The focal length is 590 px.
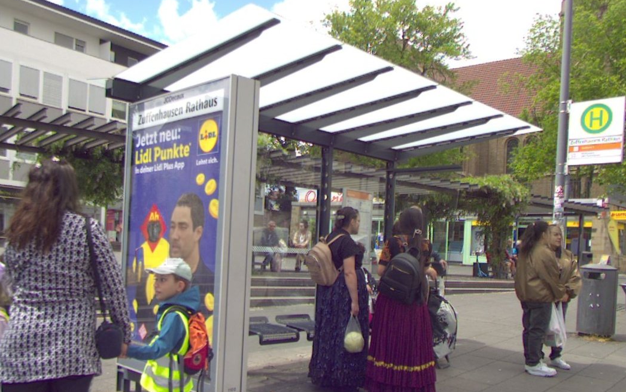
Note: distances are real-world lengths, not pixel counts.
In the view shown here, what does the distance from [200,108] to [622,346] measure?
6.79 meters

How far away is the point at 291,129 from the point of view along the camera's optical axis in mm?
6022

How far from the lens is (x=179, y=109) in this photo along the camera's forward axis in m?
4.19

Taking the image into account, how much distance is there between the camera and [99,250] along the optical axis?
2.54m

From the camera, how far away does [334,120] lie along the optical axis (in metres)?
5.79

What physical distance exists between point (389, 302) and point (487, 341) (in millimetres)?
3469

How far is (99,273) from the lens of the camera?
2.65 m

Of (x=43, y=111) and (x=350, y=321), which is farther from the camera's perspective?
(x=43, y=111)

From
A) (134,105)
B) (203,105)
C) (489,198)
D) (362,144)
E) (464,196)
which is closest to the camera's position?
(203,105)

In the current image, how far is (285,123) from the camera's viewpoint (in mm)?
5991

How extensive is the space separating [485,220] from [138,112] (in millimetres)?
16065

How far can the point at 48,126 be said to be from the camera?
402 inches

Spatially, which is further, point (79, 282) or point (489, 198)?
point (489, 198)

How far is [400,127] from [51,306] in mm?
4805

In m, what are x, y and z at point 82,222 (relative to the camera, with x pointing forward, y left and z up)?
(2.58, 1.04, -0.11)

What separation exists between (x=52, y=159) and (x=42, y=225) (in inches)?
11.4

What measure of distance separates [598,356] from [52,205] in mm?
6854

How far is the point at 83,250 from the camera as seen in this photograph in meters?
2.57

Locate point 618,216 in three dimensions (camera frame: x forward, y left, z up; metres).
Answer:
(31.86, -15.31, -1.08)

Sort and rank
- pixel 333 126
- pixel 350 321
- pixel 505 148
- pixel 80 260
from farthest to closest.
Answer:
pixel 505 148, pixel 333 126, pixel 350 321, pixel 80 260

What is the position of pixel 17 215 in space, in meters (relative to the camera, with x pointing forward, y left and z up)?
(2.53, 1.32, -0.08)

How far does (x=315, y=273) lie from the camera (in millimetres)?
5200

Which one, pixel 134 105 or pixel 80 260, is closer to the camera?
pixel 80 260
